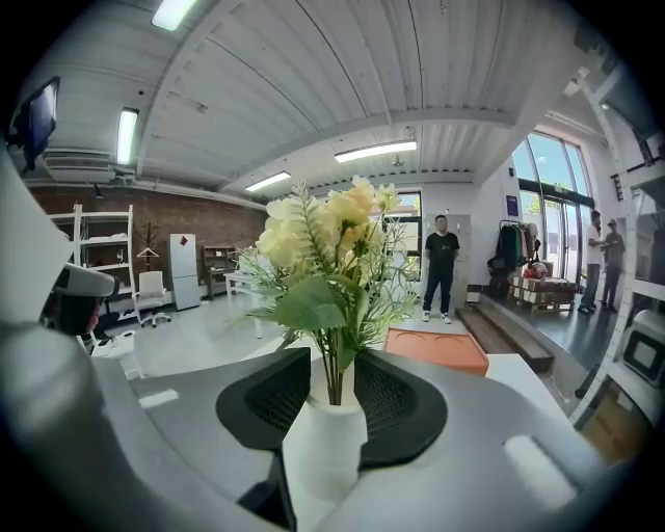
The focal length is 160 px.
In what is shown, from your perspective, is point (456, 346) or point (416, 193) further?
point (416, 193)

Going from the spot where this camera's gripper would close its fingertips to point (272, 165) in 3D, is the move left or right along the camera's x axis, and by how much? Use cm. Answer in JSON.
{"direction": "left", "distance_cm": 119.3}

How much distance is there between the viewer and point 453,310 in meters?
2.446

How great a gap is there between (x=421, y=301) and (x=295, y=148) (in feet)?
11.974

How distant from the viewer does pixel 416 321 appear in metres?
2.208

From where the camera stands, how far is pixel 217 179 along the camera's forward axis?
2843mm

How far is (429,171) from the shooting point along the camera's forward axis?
277.1 cm

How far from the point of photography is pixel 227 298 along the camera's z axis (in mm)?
3370

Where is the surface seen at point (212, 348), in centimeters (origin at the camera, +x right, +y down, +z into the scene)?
(-139.7, 91.6, 146.4)

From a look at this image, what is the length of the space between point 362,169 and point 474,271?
3205 mm

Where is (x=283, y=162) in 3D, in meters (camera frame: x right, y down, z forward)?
(-0.955, -2.117, 2.655)

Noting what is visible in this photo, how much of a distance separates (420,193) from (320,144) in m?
2.558

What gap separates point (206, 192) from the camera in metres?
2.701

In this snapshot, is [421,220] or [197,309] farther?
[421,220]

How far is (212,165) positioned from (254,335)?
10.589ft

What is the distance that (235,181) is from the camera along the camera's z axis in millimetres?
2794

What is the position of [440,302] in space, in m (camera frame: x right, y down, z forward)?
(2.035, 0.612, 2.585)

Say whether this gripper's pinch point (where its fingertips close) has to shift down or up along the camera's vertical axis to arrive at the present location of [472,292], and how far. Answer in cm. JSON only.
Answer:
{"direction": "down", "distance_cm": 41.2}

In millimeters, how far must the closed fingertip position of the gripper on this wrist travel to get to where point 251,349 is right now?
1923

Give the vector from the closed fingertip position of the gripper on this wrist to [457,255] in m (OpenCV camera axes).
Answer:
(1.939, -0.289, 1.923)

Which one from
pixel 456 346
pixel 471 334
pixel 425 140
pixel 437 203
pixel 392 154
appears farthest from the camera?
pixel 437 203

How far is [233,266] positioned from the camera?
3874mm

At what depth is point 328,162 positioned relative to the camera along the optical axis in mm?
2756

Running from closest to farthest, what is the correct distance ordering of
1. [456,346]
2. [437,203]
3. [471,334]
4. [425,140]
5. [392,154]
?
[456,346], [471,334], [425,140], [392,154], [437,203]

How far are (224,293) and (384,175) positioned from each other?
5.027 m

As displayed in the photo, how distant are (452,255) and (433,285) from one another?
532 millimetres

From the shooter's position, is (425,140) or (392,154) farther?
(392,154)
